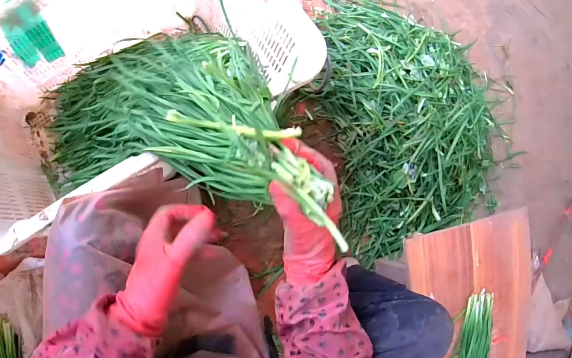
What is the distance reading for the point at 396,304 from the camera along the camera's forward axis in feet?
1.51

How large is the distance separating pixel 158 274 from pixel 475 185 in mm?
984

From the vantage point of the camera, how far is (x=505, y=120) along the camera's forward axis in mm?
1060

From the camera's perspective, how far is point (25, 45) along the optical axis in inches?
20.99

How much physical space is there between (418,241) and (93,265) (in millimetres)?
543

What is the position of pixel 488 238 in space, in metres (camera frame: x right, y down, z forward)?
(0.453, 0.118, 0.623)

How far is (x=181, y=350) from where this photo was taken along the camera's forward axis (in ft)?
1.36

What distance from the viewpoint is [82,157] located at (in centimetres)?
69.1

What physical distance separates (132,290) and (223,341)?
10.74 inches

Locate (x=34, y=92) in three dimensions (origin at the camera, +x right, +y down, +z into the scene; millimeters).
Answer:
(-650, -246, 670)

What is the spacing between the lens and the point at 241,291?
23.24 inches

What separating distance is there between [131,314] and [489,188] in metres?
1.14

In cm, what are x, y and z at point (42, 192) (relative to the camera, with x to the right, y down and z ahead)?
(-57.7, 2.5, 63.9)

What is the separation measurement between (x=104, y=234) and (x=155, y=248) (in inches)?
4.24

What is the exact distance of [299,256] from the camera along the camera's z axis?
0.35m

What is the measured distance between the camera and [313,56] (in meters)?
0.52

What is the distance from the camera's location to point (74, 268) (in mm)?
328

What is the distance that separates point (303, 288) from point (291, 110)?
58.8 cm
